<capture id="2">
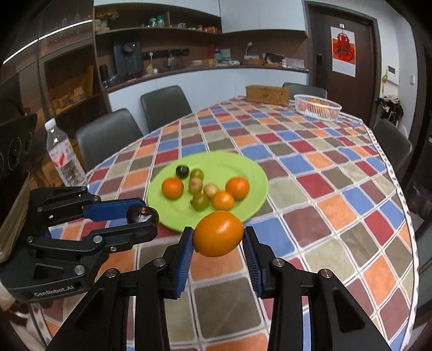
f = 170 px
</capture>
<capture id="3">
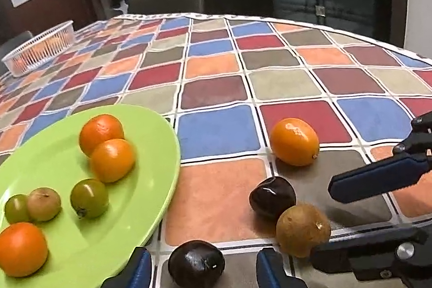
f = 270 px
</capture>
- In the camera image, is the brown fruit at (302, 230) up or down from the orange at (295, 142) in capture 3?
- Down.
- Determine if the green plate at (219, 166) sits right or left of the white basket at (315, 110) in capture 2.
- Left.
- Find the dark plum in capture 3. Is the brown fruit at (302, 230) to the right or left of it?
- Right.
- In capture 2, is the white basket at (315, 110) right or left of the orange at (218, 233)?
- Right.
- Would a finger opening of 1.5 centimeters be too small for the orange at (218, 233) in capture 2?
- Yes.
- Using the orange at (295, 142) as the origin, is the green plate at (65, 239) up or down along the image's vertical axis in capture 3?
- Down.
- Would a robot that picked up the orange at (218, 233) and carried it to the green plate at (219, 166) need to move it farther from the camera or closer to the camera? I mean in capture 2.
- Farther.
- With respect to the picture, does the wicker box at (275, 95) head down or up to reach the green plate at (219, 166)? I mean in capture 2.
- Down.
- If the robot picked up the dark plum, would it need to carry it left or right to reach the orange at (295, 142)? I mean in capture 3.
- Right.
